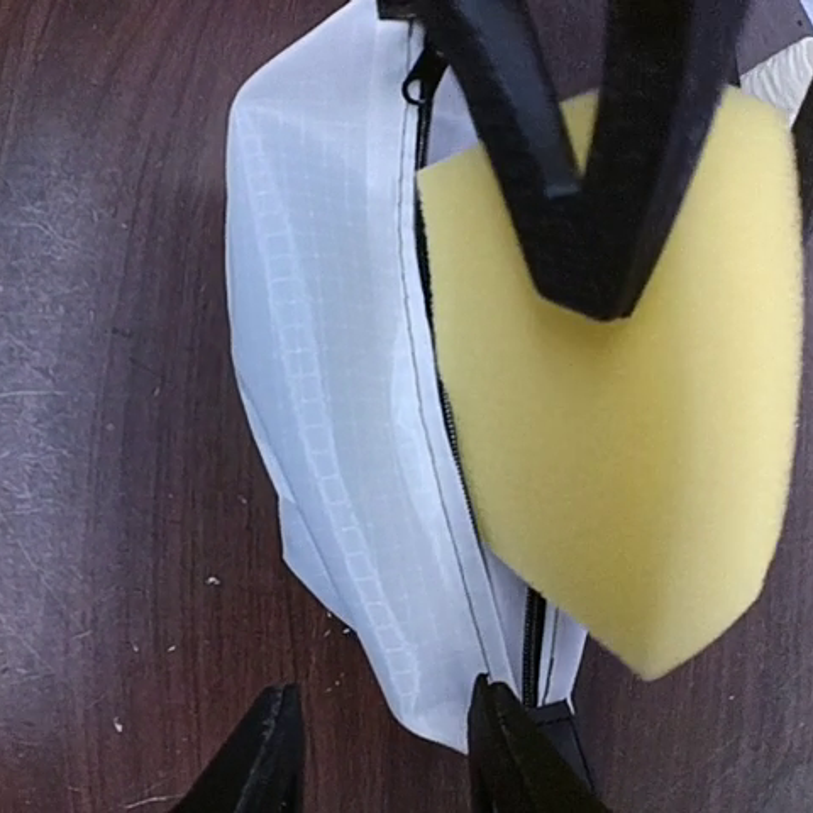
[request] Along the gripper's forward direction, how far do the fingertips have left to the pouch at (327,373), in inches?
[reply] about 2.1 inches
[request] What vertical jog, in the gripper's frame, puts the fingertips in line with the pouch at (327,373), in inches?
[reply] 1.7 inches up
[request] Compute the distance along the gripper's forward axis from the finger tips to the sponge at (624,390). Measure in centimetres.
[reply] about 0.9 centimetres
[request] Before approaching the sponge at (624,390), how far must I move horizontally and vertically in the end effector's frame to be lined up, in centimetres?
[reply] 3.4 centimetres right, 5.7 centimetres up
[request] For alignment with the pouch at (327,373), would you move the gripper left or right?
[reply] left
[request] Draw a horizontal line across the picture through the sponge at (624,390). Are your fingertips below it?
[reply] yes
